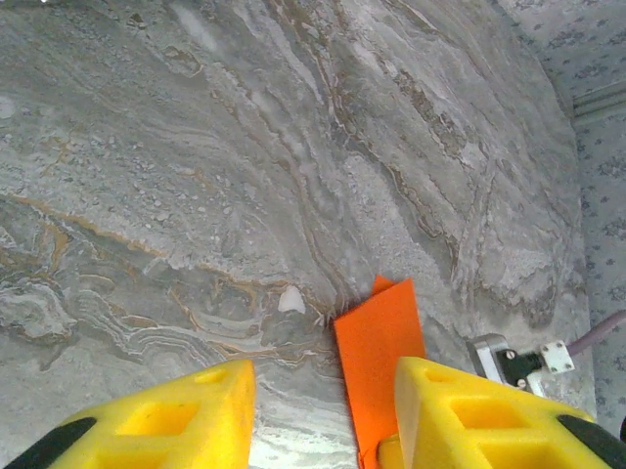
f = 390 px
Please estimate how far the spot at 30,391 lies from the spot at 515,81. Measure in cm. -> Around 61.3 centimetres
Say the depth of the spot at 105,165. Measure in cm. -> Around 19.1 centimetres
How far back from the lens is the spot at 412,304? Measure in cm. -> Around 32.2 centimetres
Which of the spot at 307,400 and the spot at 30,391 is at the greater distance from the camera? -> The spot at 307,400
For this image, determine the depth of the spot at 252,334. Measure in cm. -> Around 23.2 centimetres
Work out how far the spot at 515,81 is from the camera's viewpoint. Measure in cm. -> Around 53.1 centimetres
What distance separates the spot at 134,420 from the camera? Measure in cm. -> Around 6.6 centimetres
